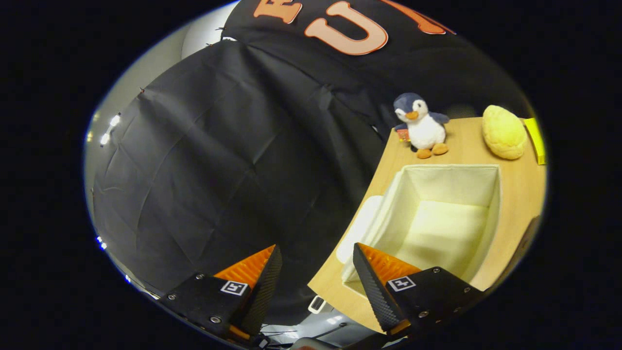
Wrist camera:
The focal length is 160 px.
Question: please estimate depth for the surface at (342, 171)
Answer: Approx. 908 millimeters.

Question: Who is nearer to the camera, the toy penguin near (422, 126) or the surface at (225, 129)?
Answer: The toy penguin near (422, 126).

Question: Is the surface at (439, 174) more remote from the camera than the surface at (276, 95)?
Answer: No.

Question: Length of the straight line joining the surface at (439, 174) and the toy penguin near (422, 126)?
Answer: Approx. 232 millimeters.

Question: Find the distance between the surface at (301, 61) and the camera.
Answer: Approx. 659 millimeters.

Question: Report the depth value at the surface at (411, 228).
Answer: Approx. 319 millimeters.

